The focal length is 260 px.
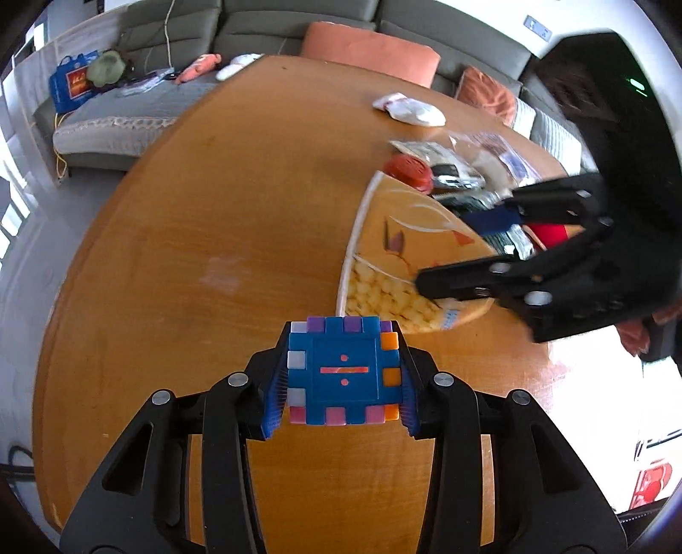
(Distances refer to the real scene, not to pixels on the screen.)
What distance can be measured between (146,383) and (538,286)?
0.658ft

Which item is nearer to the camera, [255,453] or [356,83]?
[255,453]

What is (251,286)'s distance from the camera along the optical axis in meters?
0.16

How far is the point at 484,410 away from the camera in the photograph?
0.06 m

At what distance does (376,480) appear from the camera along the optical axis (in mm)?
115

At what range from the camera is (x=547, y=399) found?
6.24 inches

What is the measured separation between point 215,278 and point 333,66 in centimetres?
45.8

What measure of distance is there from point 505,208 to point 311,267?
133mm

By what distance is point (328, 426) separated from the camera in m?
0.13

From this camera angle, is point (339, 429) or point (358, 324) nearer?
point (358, 324)

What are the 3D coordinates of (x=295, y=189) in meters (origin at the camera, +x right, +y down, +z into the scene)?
(-0.039, -0.067, 0.204)

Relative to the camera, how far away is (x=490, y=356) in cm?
16.8

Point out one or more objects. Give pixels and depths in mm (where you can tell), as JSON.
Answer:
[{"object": "blue puzzle cube", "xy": [344, 375], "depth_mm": 80}, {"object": "grey sofa", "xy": [255, 25]}]

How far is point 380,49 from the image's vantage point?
733 millimetres

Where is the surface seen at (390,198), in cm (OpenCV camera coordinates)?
(2.6, -4.1, 14.1)

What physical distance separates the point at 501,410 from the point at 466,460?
0.03m

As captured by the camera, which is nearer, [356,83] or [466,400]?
[466,400]

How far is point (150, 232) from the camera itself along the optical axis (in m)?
0.16
